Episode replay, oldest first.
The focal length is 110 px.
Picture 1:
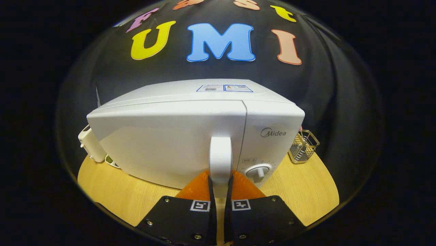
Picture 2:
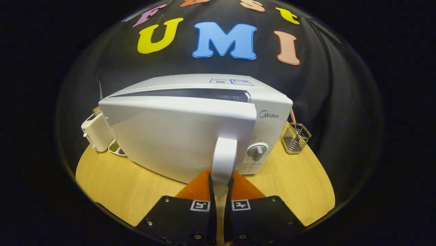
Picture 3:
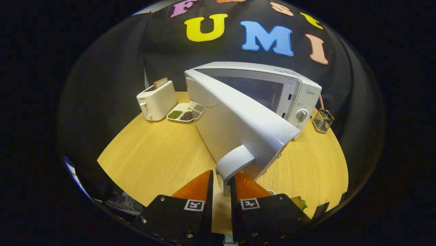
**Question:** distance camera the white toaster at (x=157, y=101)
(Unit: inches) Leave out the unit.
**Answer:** 16.9

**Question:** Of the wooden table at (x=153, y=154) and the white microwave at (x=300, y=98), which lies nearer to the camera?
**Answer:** white microwave

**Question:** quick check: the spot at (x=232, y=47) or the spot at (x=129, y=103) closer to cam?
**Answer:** spot at (x=232, y=47)

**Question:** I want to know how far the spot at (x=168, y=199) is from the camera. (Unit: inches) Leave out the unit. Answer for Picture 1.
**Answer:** 2.5

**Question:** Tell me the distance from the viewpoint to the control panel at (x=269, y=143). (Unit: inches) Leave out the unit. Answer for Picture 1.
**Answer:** 4.3

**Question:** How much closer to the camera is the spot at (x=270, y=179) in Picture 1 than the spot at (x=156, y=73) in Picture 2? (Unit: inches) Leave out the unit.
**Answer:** 9.2

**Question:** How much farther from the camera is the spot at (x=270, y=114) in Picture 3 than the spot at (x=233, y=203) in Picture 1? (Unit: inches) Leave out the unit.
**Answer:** 1.7

